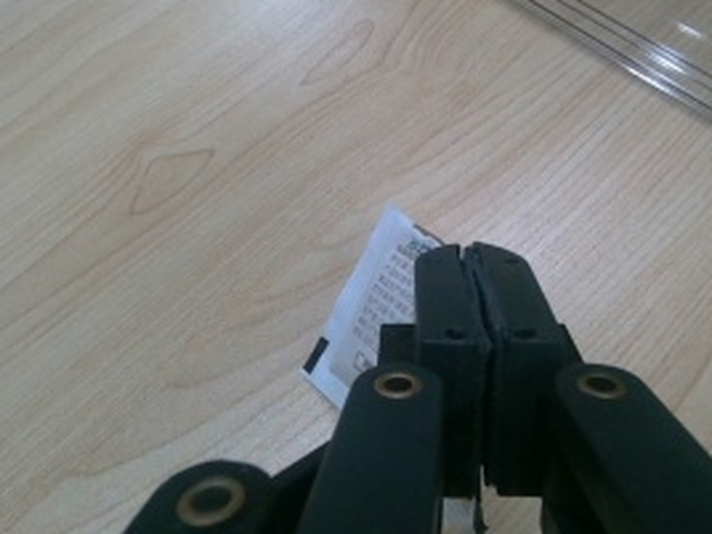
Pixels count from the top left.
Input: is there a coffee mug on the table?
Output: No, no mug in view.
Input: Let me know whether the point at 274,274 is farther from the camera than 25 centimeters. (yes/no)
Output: no
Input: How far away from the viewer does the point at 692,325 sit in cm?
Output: 14.8
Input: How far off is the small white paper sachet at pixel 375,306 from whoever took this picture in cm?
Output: 13.6
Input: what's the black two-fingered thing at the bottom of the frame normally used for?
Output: It's a gripper, used to grasp and move objects.
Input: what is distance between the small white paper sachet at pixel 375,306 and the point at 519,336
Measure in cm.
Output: 5.8
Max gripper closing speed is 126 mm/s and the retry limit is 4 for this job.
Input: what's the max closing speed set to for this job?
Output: The max closing speed is 126 mm/s.
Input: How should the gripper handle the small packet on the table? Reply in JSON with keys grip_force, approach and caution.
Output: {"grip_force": "light", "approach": "pinch it by an edge", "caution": "avoid tearing or puncturing it"}
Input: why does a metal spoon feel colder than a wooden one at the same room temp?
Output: Metal conducts heat away from your hand faster than wood does.
